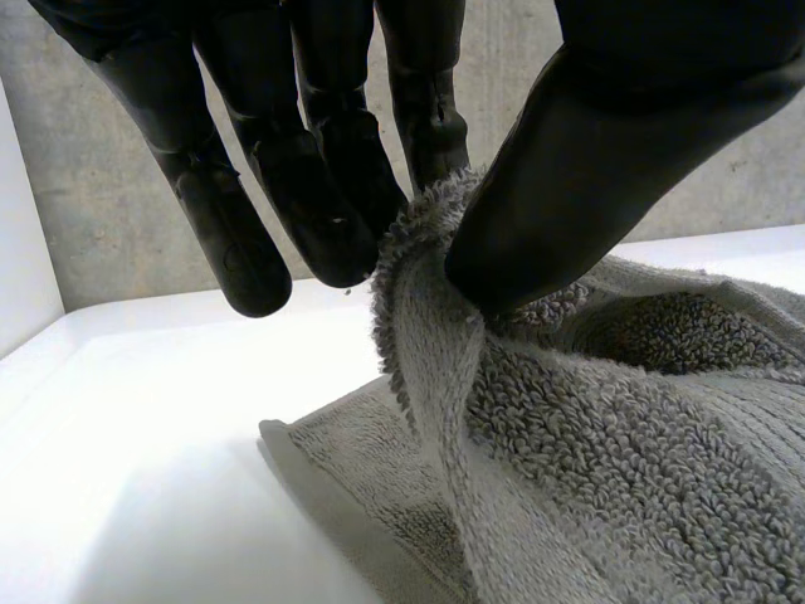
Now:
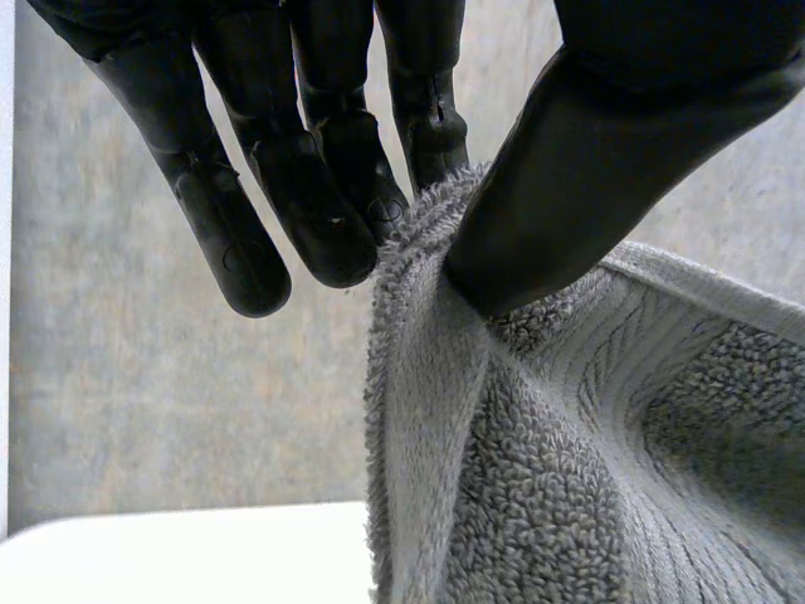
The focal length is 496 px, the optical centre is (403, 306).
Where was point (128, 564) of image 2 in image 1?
[170, 316]
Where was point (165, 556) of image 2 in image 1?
[199, 310]
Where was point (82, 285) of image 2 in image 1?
[69, 79]
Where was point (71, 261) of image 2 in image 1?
[51, 54]
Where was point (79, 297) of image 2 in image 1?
[70, 92]
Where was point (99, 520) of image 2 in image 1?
[140, 301]
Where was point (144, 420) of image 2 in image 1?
[158, 210]
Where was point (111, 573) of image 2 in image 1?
[156, 321]
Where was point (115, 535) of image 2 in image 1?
[154, 305]
